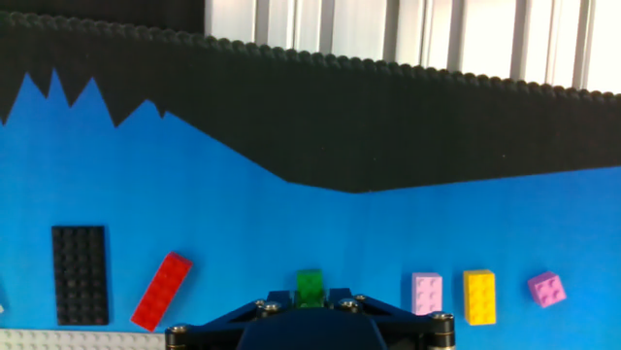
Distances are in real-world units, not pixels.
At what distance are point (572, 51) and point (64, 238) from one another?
0.338 m

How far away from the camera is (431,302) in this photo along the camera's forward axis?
274mm

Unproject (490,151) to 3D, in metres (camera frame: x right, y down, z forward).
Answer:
(0.111, -0.019, 0.277)

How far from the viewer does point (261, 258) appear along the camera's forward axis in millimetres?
279

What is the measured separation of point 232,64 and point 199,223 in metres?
0.100

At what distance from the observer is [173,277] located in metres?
0.270

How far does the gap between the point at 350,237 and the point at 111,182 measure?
0.154 metres

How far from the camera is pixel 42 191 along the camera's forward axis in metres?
0.273

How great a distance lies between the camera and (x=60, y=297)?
0.275m

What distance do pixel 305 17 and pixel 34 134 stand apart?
0.181 meters

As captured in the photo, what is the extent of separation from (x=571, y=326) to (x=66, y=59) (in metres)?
0.361

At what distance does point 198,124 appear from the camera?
10.70 inches

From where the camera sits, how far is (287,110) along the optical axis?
27.2cm

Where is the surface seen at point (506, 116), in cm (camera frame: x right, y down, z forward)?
(12.0, -4.1, 27.5)

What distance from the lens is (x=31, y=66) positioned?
267 mm

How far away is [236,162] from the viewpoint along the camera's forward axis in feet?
0.899

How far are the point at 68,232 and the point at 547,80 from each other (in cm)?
31.2

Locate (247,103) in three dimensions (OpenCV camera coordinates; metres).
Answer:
(-0.041, -0.048, 0.271)
